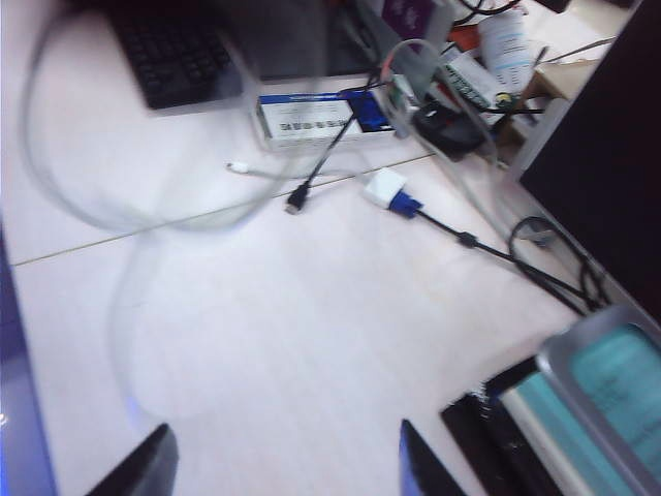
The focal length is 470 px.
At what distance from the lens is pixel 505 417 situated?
42.7cm

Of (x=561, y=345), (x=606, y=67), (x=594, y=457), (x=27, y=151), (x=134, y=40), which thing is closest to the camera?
(x=606, y=67)

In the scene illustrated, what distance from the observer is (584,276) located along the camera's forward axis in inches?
22.43

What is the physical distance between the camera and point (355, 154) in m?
0.68

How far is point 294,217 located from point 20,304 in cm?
30.2

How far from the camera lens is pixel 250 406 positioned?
44.0 centimetres

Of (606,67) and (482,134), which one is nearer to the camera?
(606,67)

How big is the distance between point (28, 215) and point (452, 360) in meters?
0.49

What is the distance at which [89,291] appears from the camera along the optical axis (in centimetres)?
47.9

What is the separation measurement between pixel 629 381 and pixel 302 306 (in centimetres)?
31.6

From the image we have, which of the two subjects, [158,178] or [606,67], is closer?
[606,67]

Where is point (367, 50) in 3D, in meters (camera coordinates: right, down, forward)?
(0.054, -0.348, 0.835)

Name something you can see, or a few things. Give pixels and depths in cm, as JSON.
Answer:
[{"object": "table", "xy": [310, 340], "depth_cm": 49.2}]

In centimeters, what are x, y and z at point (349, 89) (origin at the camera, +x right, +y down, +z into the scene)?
(2.1, -25.6, 76.6)

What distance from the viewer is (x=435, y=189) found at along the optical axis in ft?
2.20

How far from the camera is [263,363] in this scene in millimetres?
467

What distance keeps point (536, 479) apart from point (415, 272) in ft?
0.82

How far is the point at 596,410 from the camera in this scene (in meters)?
0.39
